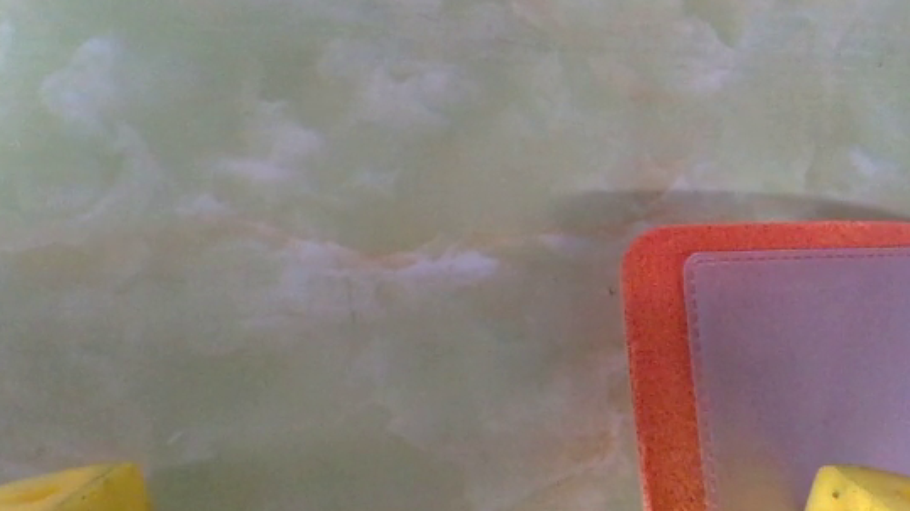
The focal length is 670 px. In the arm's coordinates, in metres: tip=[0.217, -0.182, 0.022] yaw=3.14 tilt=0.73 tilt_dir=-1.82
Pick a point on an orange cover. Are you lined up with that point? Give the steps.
Orange cover: pixel (654, 272)
Going straight down, the gripper lands at: (461, 450)
Error right in the image ≈ 0.033 m
Error up in the image ≈ 0.030 m
Image right, in the arm's axes = (cos(yaw), sin(yaw)) = (cos(3.14), sin(3.14)) = (-1.000, 0.002)
Image up, in the arm's axes = (-sin(yaw), cos(yaw)) = (-0.002, -1.000)
Move = error right × image right + error up × image up = 0.033 × (-1.000, 0.002) + 0.030 × (-0.002, -1.000) = (-0.033, -0.030) m
Target = tip + move = (0.217, -0.182) + (-0.033, -0.030) = (0.184, -0.212) m
Distance to move = √((-0.033)² + (-0.030)²) = 0.045 m
Lined up (within 0.02 m)? 0.045 ≥ 0.02, so no
